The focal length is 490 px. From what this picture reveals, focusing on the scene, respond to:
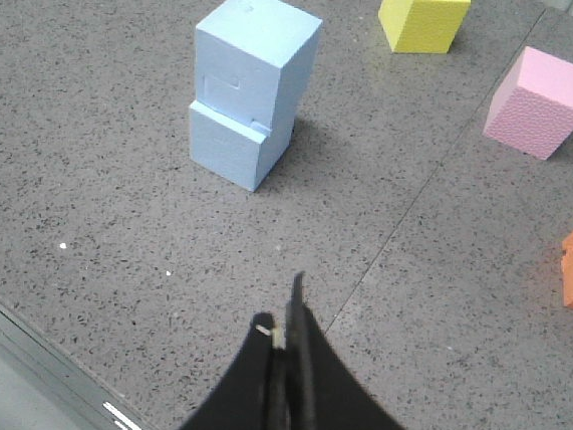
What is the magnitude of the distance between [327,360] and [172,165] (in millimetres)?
321

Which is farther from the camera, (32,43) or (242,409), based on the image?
(32,43)

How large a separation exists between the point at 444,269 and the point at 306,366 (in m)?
0.306

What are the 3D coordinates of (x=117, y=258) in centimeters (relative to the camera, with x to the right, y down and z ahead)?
(-11.5, 3.0, 33.6)

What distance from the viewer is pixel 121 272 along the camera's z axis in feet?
1.086

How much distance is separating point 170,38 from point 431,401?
383mm

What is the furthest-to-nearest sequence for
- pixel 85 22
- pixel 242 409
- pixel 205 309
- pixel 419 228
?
pixel 85 22 > pixel 419 228 > pixel 205 309 > pixel 242 409

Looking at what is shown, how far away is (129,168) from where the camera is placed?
380 mm

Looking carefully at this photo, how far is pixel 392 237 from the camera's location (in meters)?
0.380

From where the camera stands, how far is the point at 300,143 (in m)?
0.422

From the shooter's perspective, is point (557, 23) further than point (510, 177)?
Yes

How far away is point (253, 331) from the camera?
0.101m

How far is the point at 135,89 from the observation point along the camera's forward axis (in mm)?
428

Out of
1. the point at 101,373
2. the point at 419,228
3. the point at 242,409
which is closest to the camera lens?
the point at 242,409

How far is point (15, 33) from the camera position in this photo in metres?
0.444

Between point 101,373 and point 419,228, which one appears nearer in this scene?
point 101,373

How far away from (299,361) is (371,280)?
0.274m

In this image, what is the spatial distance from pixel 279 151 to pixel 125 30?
206mm

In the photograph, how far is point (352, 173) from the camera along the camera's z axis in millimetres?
412

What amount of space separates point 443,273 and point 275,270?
12.5 centimetres

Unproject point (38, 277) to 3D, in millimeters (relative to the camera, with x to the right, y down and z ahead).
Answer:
(-161, 41, 320)

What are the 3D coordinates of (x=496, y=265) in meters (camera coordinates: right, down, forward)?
(0.159, 0.038, 0.381)

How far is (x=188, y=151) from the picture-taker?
15.69 inches
